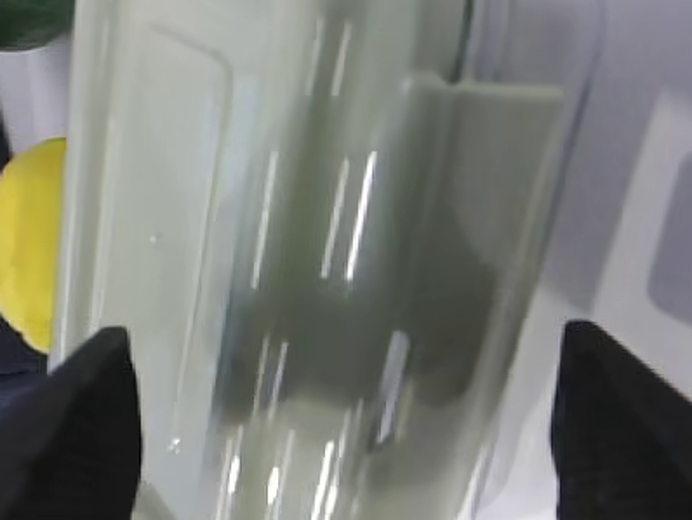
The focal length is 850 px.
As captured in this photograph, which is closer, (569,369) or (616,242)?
(569,369)

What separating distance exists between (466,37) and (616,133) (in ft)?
0.166

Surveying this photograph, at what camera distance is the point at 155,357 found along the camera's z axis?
15.0 cm

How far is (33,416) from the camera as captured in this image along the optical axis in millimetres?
92

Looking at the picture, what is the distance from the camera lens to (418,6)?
96 mm

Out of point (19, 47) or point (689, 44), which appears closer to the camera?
point (689, 44)

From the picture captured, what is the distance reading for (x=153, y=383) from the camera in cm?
15.1

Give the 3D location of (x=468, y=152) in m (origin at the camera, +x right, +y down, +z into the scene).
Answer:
(0.015, -0.013, 0.105)

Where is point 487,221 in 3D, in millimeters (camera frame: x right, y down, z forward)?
(19, -5, 112)

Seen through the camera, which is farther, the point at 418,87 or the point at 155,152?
the point at 155,152

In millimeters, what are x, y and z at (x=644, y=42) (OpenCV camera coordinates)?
(47, -35, 134)

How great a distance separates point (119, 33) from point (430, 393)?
8.4 cm

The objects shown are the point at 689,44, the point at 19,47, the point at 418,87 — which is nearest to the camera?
the point at 418,87

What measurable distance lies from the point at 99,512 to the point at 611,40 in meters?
0.104

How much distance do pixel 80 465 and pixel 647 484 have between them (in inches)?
2.40

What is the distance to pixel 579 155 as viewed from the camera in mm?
146

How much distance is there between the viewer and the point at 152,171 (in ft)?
0.477

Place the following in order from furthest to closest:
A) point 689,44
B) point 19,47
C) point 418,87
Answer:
point 19,47
point 689,44
point 418,87

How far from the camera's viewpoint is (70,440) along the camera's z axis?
94 mm

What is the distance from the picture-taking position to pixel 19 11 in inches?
10.69

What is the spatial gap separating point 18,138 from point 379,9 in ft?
1.041

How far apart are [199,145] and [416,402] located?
5.1 cm

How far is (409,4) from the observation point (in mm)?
97
